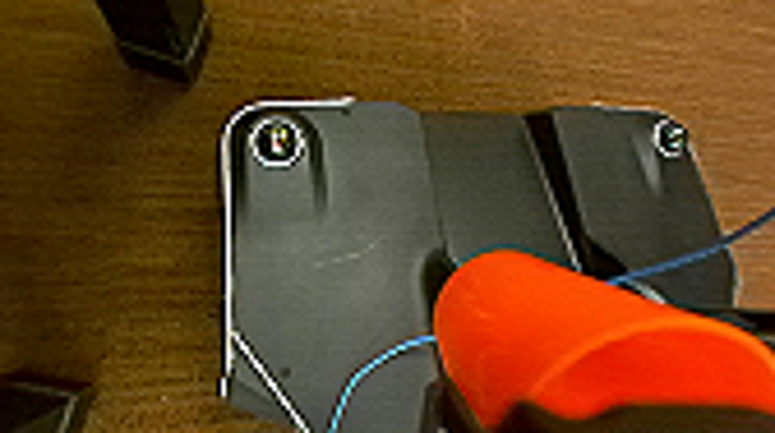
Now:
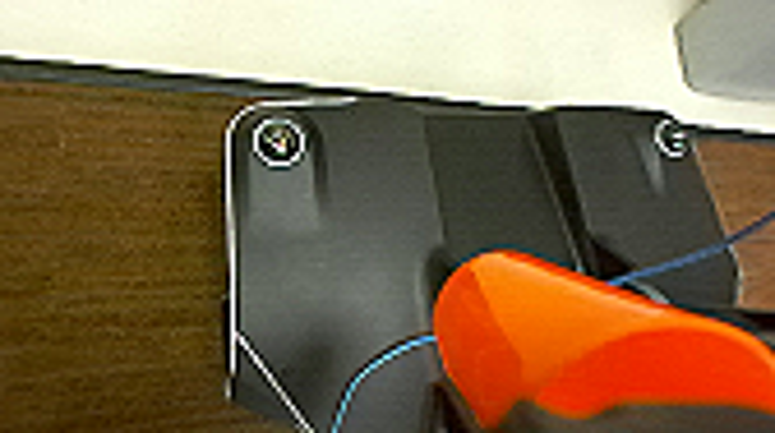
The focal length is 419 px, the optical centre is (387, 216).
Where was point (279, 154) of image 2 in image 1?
[275, 154]
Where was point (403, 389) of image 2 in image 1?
[400, 389]
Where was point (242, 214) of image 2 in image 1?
[238, 214]
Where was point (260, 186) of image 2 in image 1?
[257, 186]
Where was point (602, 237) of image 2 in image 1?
[598, 237]
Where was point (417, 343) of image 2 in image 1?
[416, 343]
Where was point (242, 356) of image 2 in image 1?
[237, 356]
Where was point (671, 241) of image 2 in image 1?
[667, 241]
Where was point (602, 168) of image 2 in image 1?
[598, 168]
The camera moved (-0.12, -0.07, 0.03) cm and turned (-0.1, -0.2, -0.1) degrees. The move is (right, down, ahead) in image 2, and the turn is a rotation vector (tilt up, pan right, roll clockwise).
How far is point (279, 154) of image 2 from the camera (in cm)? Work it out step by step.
Match in image 1: (275, 154)
Lens distortion: small
Without the rotation = (275, 154) rotated by (0.1, 0.2, 0.1) degrees = (277, 153)
Disparity in x = 277 - 279 = -2 px, too small to triangulate
Depth ≈ 44.1 cm
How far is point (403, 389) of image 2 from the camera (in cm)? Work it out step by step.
Match in image 1: (400, 389)
Lens distortion: small
Without the rotation = (400, 389) rotated by (0.1, 0.2, 0.1) degrees = (401, 388)
Disparity in x = 401 - 403 = -2 px, too small to triangulate
Depth ≈ 40.9 cm
